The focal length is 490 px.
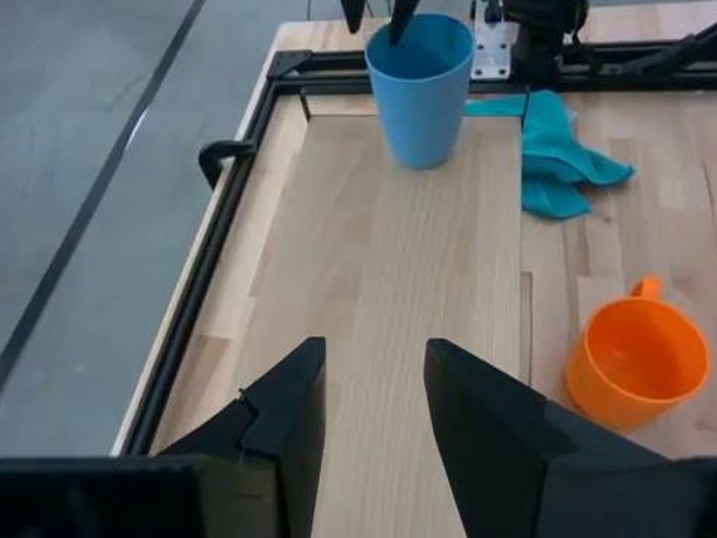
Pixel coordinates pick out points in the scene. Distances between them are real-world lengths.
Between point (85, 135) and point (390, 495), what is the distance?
2.33 m

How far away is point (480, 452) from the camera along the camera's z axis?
76mm

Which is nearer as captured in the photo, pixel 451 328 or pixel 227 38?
pixel 451 328

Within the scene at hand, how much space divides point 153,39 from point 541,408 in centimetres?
289.5

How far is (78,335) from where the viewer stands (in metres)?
1.55

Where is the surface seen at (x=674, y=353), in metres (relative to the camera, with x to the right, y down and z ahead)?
(0.256, 0.069, 0.403)

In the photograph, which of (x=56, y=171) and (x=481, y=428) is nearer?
(x=481, y=428)

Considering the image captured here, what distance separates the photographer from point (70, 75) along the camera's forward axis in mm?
2387

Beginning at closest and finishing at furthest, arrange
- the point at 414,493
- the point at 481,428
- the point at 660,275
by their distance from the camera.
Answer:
1. the point at 481,428
2. the point at 414,493
3. the point at 660,275

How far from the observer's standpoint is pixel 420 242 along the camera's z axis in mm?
383

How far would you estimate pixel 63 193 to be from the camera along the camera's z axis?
1931 mm

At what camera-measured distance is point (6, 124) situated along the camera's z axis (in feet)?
7.36

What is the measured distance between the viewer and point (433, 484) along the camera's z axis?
0.955 feet

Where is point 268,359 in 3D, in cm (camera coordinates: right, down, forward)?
(-6.6, 6.6, 35.0)

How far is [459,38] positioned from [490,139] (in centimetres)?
9.7

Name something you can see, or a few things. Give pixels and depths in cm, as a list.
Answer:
- shelf (404, 284): 36.6 cm

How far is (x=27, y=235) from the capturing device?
1.83m

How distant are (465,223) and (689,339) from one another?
195 mm
